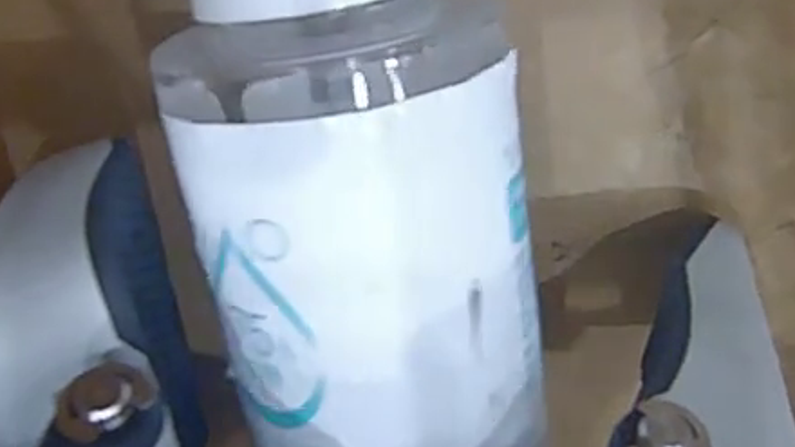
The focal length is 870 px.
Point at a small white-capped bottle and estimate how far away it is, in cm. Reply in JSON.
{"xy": [338, 102], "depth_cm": 9.1}
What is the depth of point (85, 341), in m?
0.10
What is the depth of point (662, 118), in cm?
13.8
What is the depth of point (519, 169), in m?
0.11
